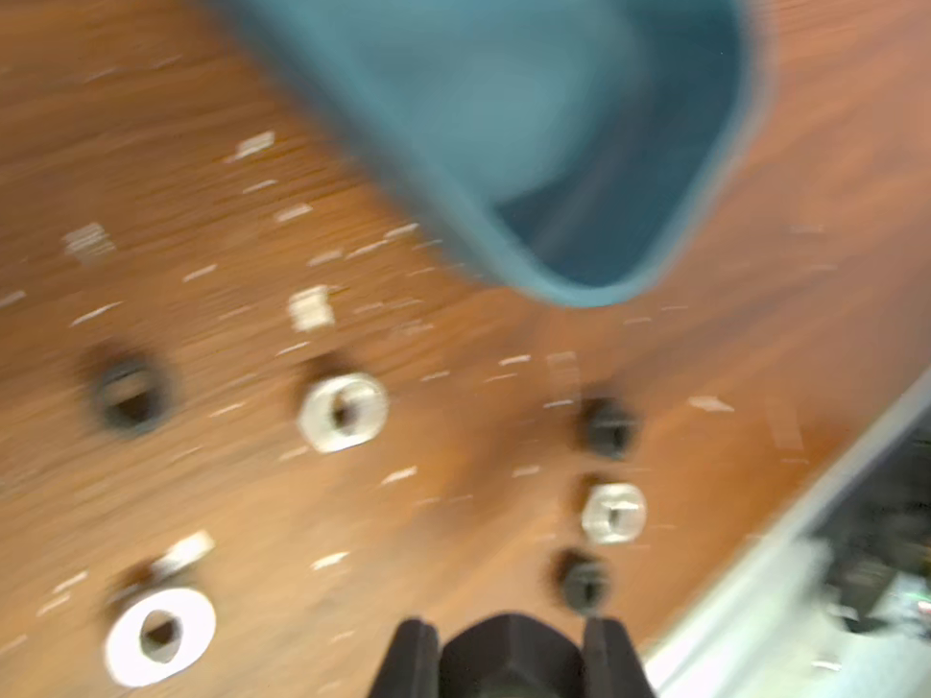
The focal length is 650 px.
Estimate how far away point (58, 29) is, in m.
0.200
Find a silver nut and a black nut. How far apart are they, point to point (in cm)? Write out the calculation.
Silver nut: at (346, 402), depth: about 24.0 cm
Black nut: at (507, 662), depth: about 7.9 cm
Offset across the image: about 5.9 cm
Depth offset = 24.0 - 7.9 = 16.1 cm
Distance = sqrt(offset across the image^2 + depth offset^2) = sqrt(5.9^2 + 16.1^2) = 17.1 cm
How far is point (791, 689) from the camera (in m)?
0.368
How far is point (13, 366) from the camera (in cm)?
18.8
